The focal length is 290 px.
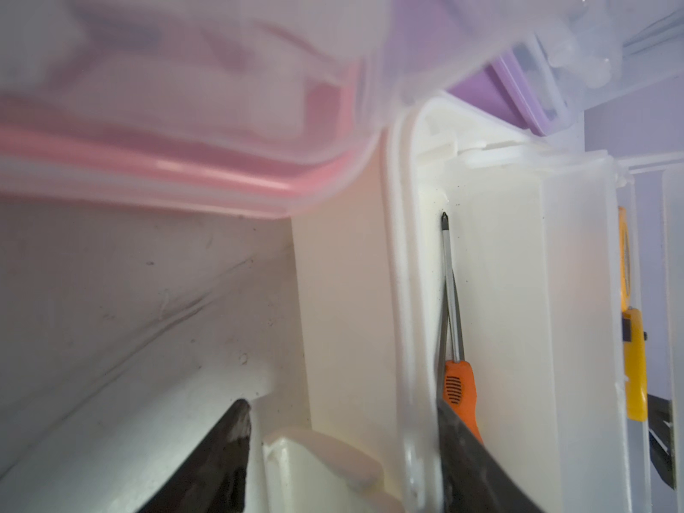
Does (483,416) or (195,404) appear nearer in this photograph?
(195,404)

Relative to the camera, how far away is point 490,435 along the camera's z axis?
0.738 feet

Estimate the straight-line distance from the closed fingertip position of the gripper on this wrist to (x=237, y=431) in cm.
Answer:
3.3

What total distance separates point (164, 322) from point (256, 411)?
5.2 cm

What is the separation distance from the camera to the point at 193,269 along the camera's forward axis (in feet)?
0.359

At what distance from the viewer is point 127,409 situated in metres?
0.096

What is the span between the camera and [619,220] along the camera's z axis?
7.16 inches

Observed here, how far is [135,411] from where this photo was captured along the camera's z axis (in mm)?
97

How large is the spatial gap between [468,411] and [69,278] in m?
0.223

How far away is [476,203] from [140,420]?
0.223 m

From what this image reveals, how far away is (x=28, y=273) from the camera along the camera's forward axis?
0.083 meters

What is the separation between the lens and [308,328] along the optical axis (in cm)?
13.6

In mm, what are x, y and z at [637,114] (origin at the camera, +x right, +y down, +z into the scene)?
(556, -250, 530)

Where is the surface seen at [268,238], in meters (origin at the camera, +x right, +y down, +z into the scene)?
(-0.033, -0.008, 0.127)

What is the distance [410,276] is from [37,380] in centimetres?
11.3

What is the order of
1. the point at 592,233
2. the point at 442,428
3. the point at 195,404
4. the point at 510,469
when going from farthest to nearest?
the point at 510,469, the point at 592,233, the point at 195,404, the point at 442,428

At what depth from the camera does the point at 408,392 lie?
0.290 feet

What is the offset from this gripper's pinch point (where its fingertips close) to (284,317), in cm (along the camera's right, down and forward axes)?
(-2.7, -2.3, 3.7)

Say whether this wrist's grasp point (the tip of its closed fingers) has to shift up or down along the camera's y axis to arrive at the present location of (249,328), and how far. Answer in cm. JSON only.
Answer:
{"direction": "up", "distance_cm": 2.1}

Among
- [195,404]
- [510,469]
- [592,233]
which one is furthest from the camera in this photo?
[510,469]

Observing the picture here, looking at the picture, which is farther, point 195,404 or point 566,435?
point 566,435

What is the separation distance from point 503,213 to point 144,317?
0.218m

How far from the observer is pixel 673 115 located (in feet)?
1.629

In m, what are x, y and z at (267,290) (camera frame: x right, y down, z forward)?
(-0.033, 0.014, 0.128)

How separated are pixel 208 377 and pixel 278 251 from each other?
5.5 centimetres

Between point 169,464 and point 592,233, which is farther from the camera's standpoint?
point 592,233

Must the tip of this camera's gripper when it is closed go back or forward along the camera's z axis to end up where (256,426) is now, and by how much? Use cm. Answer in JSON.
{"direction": "forward", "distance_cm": 2.7}
